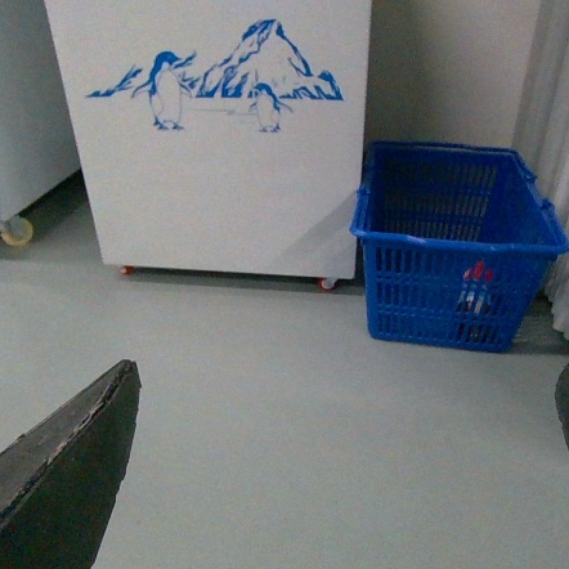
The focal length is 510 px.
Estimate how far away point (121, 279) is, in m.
1.111
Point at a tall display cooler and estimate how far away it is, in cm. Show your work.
Position in the image: (214, 66)
Edges: (71, 115), (363, 115)
Size in the image = 363 - 71 = 292 px
True size: about 52.1 cm
Distance = focal length * true size / size in the image = 510 * 52.1 / 292 = 91.0 cm
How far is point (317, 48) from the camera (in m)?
0.820
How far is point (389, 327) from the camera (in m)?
0.950
